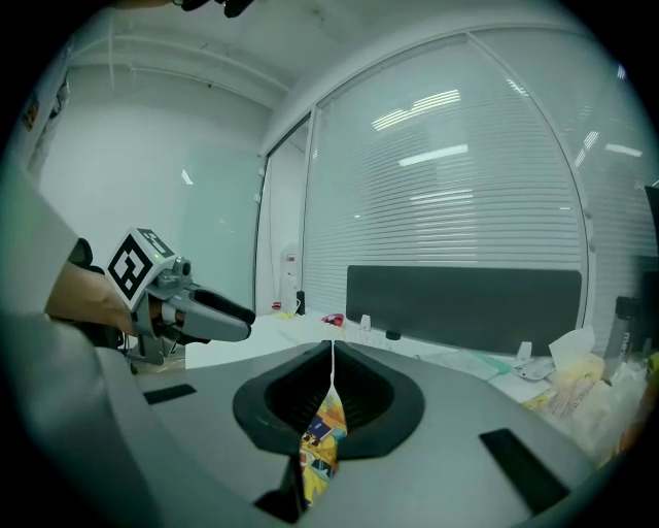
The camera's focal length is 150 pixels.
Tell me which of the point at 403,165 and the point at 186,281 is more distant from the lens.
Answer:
point at 403,165
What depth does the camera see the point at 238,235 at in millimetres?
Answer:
1500
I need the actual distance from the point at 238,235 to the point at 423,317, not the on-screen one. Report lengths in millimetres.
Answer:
1734
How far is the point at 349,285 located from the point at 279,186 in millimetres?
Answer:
1721
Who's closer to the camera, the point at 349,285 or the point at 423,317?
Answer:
point at 423,317
